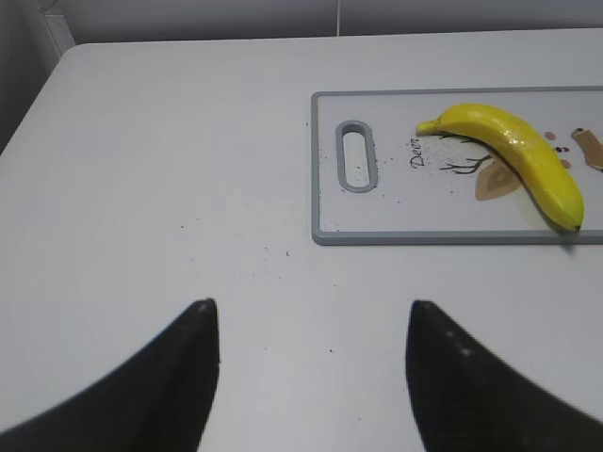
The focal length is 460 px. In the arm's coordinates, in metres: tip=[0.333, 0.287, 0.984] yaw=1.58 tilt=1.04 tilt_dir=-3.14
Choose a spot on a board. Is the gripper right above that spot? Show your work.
Board: at (377, 212)
Where the gripper would land: below the picture
Offset right in the picture ≈ 0.068 m
Offset up in the picture ≈ 0.223 m
Picture right, in the arm's axes = (cos(yaw), sin(yaw)) = (cos(1.58), sin(1.58)) = (-0.009, 1.000)
Picture up, in the arm's axes = (-sin(yaw), cos(yaw)) = (-1.000, -0.009)
Move = offset right × picture right + offset up × picture up = 0.068 × (-0.009, 1.000) + 0.223 × (-1.000, -0.009) = (-0.224, 0.066) m
New position = tip + move = (0.333, 0.287) + (-0.224, 0.066) = (0.109, 0.353) m
Distance to move = √((-0.224)² + 0.066²) = 0.234 m
Lined up (within 0.02 m)? 0.234 ≥ 0.02, so no
